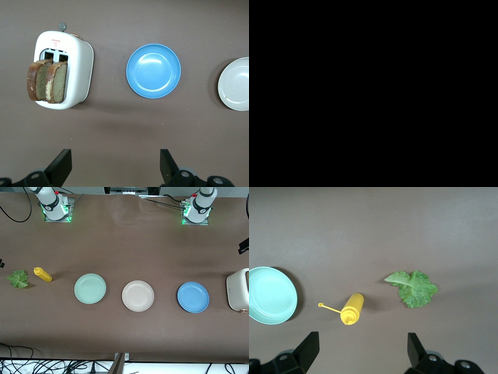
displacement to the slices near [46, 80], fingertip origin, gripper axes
Left by 17.6 centimeters, up by 7.9 centimeters, forward by 19.5 centimeters
